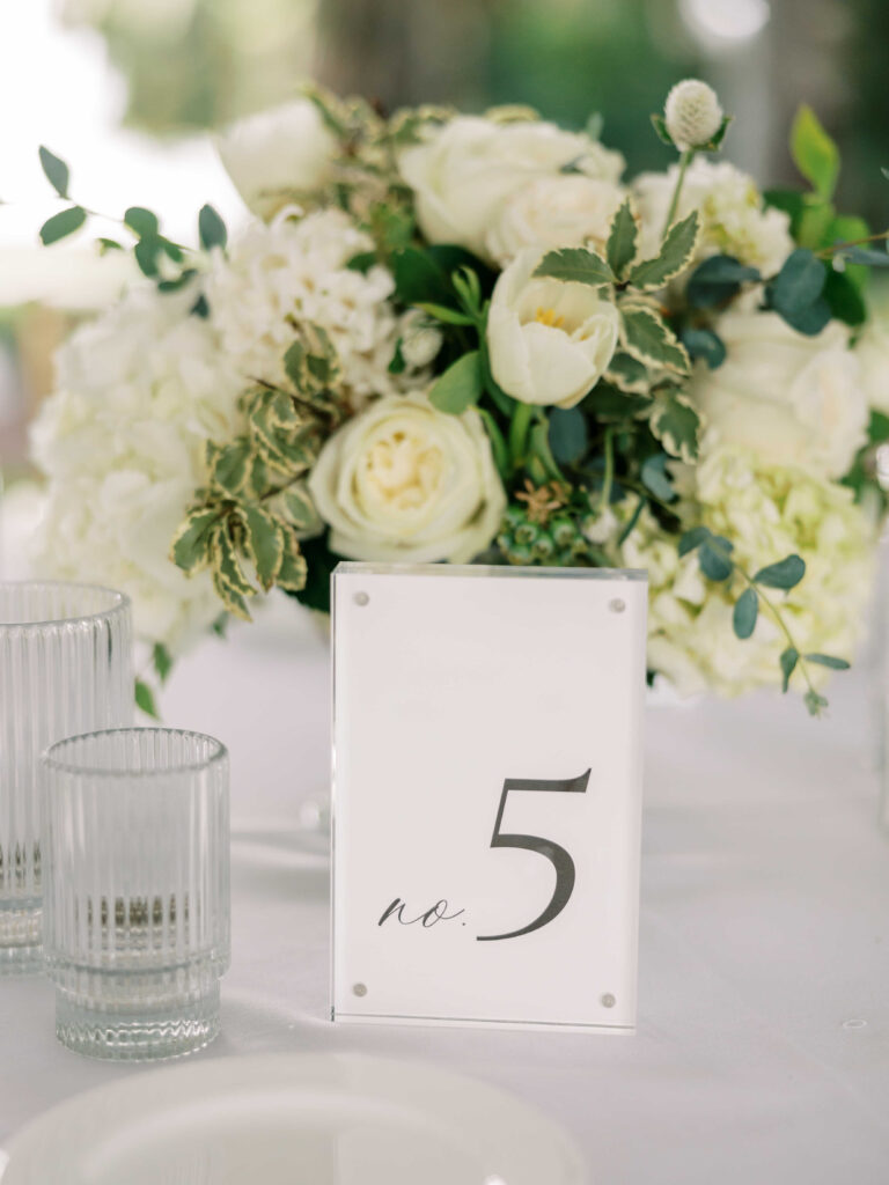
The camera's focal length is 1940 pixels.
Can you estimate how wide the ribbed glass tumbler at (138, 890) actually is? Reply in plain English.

Side to side, the width of the ribbed glass tumbler at (138, 890) is about 6.8 cm.

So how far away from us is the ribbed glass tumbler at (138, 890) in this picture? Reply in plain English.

Along the camera's viewing axis, the ribbed glass tumbler at (138, 890) is 71.4 cm out.

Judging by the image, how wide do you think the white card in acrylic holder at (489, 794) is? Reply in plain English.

The real width of the white card in acrylic holder at (489, 794) is roughly 11.9 cm.

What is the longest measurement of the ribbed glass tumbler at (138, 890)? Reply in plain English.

The overall length of the ribbed glass tumbler at (138, 890) works out to 12.2 cm.

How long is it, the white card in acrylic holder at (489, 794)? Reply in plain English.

The object referred to as the white card in acrylic holder at (489, 794) is roughly 17.9 cm long.

